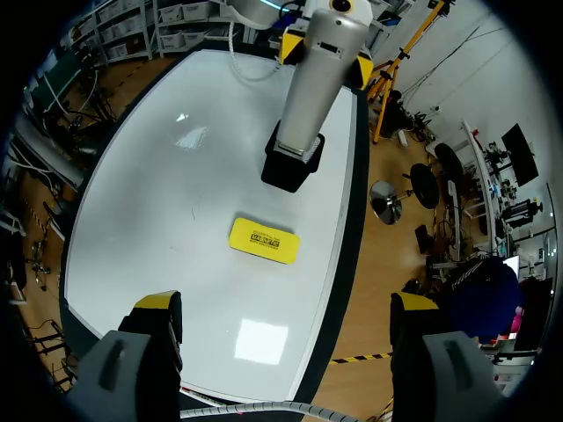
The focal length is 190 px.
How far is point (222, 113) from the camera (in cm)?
35.6
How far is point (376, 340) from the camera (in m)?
1.09
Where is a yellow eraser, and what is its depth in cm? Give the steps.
Position in the image: (252, 237)
Endpoints: (232, 231), (296, 251)
Apparent size = √((296 − 232)² + (251 − 231)²) = 67 px
Actual size ≈ 10.7 cm
Depth = focal length × actual size ÷ apparent size = 190 × 10.7 ÷ 67 = 30.3 cm
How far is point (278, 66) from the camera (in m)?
0.45
